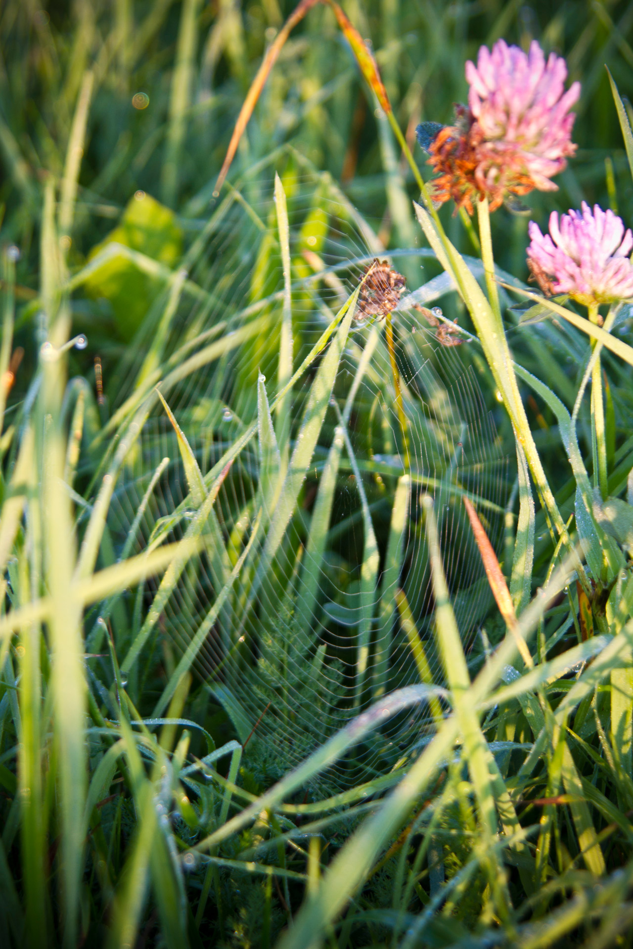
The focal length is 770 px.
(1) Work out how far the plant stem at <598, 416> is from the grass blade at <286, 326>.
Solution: Approx. 7.7 cm.
